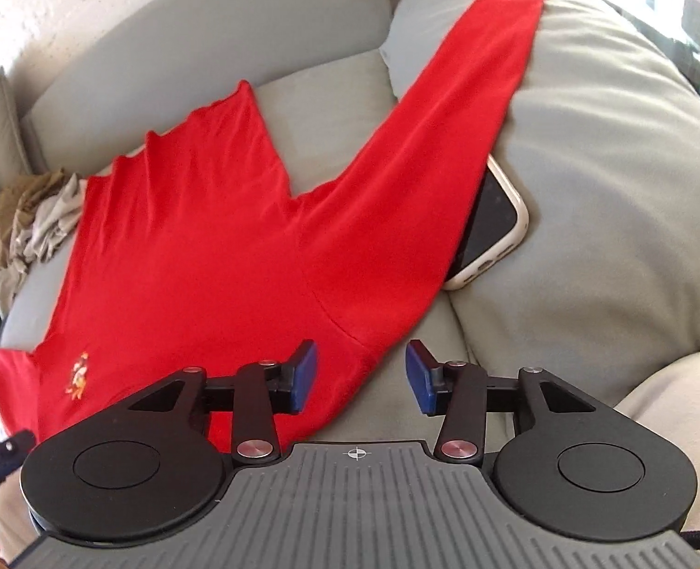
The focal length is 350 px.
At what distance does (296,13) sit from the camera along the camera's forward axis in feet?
1.368

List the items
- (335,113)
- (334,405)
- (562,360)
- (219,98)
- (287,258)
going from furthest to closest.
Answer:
(219,98)
(335,113)
(287,258)
(334,405)
(562,360)

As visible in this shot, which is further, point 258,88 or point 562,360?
point 258,88

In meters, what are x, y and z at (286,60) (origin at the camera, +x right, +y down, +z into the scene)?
(-0.105, -0.358, 0.468)

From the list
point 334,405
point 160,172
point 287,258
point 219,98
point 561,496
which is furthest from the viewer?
point 219,98

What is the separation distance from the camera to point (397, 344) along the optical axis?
21.1cm

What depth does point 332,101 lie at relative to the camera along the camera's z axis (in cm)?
38.6

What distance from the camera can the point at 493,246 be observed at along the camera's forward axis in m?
0.198

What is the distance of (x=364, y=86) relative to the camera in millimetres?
392

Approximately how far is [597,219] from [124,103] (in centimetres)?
75.6

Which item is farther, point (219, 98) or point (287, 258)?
point (219, 98)

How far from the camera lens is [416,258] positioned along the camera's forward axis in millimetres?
223

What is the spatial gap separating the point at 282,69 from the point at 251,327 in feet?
1.488

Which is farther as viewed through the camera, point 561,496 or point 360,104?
point 360,104

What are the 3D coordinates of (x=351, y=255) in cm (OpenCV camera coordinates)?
(0.1, -1.9, 23.4)

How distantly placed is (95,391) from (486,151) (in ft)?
1.238

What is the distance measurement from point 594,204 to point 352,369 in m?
0.171

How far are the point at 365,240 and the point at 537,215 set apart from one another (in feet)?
0.377

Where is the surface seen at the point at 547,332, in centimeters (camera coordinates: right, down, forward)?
(10.7, 2.7, 16.6)

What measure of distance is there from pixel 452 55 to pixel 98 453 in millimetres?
368

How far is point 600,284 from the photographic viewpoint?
14.7 centimetres

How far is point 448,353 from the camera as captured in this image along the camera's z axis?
20.4cm

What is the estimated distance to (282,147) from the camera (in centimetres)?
36.0
